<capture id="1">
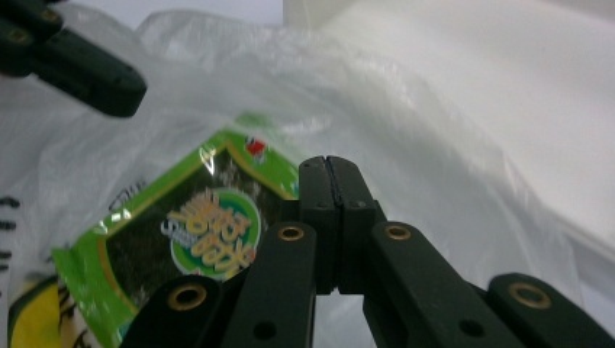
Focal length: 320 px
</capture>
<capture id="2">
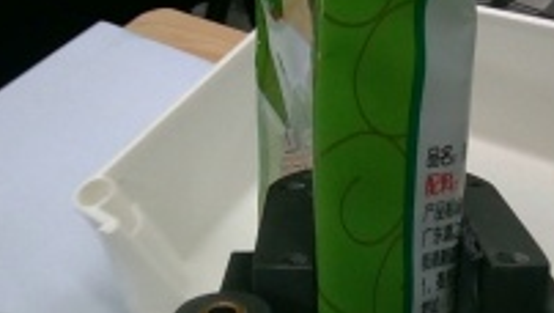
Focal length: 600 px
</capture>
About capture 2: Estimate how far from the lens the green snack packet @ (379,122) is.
6.9 centimetres
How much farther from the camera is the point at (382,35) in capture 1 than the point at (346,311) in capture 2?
19.2 centimetres
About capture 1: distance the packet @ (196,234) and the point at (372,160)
11.3 centimetres
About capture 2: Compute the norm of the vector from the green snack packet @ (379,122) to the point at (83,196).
22.5 centimetres
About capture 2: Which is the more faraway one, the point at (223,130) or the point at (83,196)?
The point at (223,130)
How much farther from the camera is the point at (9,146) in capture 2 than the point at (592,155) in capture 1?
27.5 centimetres
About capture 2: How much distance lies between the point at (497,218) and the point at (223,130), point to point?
25.1 centimetres
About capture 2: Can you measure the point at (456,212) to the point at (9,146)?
44.4 centimetres
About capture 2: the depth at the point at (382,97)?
6.8 centimetres
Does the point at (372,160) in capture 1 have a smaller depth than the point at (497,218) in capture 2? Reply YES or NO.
NO
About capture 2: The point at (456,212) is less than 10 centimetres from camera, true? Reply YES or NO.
YES
